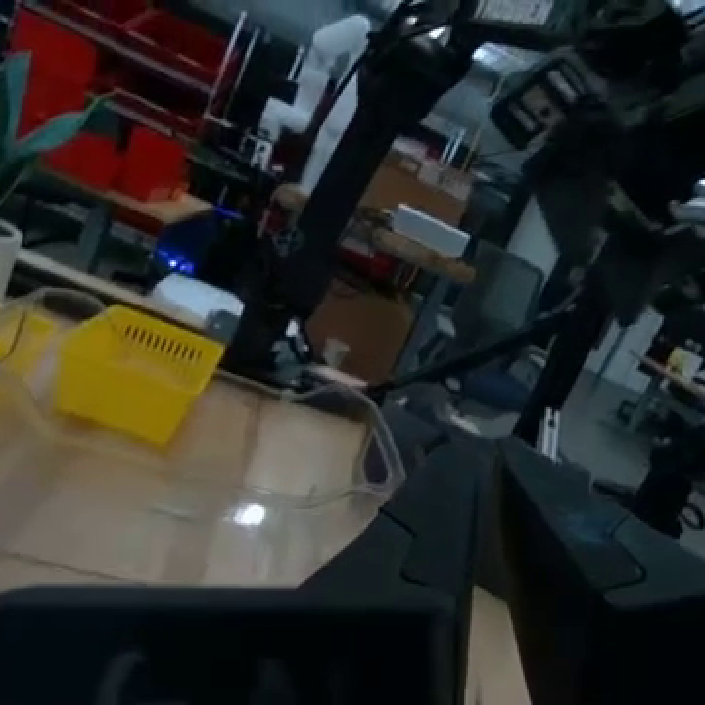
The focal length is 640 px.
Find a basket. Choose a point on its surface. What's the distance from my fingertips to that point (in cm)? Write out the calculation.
Where the fingertips would meet: pixel (492, 469), depth ≈ 11.0 cm
Basket: pixel (140, 375), depth ≈ 52.5 cm
Forward = object depth - fingertip depth = 52.5 - 11.0 = 41.5 cm
Right of the fingertips ≈ -25.4 cm
Down from the fingertips ≈ -0.5 cm
Distance = √(forward² + right² + down²) = √(41.5² + (-25.4)² + (-0.5)²) = 48.7 cm
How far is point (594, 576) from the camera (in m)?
0.062
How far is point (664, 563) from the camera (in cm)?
6.3
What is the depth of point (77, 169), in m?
1.884
